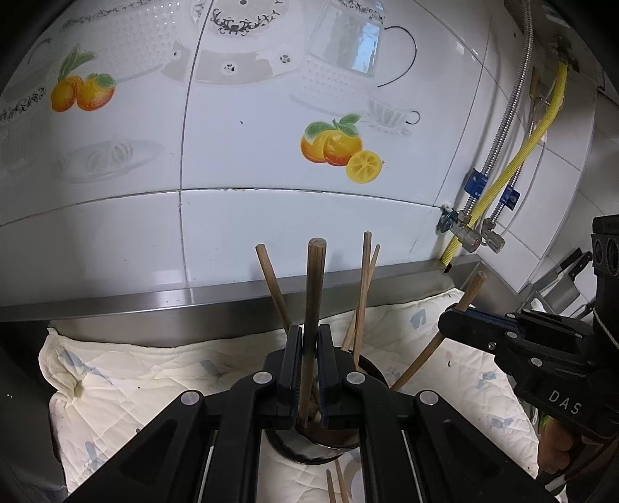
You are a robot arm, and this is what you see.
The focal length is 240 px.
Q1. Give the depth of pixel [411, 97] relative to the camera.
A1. Approx. 18.7 cm.

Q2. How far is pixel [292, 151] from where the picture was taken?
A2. Approx. 18.9 cm.

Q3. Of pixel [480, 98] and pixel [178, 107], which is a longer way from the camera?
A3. Pixel [480, 98].

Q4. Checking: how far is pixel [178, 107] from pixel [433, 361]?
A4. Approx. 48.8 cm.

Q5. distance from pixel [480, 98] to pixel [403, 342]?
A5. Approx. 42.2 cm.

